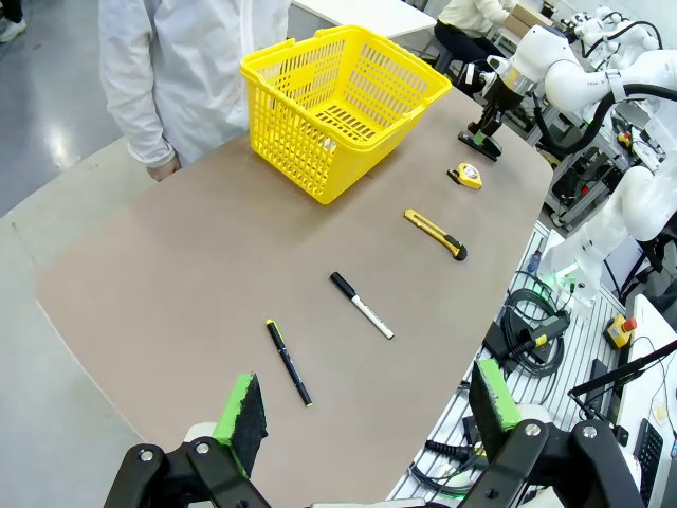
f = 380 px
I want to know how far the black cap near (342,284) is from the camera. 601 millimetres.
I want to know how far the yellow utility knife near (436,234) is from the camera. 720 millimetres.
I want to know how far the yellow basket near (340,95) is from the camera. 828 millimetres.
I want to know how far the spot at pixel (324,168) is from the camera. 588 millimetres.
